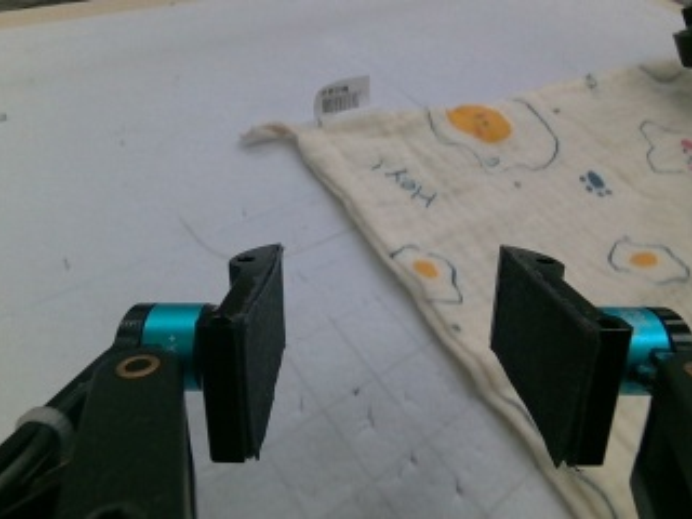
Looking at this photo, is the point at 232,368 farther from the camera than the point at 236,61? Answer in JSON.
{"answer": false}
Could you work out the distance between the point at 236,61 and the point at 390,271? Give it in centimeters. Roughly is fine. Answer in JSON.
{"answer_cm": 17}
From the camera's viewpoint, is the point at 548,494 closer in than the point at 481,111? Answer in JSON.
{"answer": true}
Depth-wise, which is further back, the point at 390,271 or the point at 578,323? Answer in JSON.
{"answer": "point at 390,271"}
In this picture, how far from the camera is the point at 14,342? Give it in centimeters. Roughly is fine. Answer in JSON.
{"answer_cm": 14}
